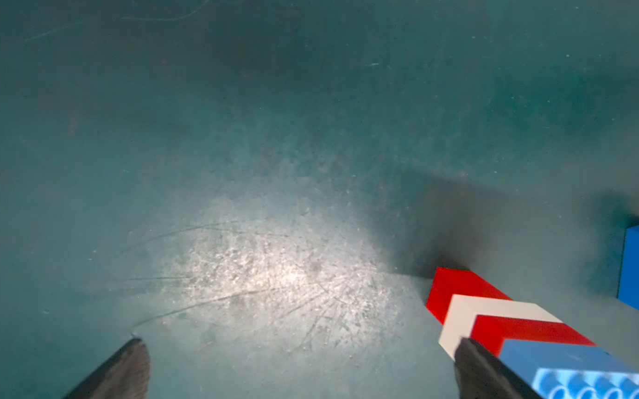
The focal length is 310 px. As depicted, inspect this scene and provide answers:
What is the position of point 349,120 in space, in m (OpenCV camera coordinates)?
(0.018, -0.046, 0.191)

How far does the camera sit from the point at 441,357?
25.2cm

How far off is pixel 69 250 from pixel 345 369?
0.638ft

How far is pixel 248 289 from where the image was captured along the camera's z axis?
0.659 feet

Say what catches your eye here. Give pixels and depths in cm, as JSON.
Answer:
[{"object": "part-built carrot", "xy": [529, 335], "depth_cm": 16.9}]

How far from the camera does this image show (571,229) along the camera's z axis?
0.252m

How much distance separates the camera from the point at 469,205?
0.225 m

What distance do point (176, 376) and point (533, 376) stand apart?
0.657 feet

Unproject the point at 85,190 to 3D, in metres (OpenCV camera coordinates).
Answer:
(-0.130, -0.005, 0.164)

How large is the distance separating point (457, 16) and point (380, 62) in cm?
5.5

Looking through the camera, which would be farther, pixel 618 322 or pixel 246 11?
pixel 618 322

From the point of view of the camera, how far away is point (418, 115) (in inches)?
7.90

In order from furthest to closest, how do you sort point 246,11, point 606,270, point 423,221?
point 606,270 → point 423,221 → point 246,11

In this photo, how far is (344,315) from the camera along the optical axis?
223mm

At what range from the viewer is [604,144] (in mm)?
241

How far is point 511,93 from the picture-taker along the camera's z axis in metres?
0.213

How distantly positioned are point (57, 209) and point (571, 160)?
0.336 metres

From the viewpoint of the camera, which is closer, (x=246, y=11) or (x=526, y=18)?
(x=246, y=11)
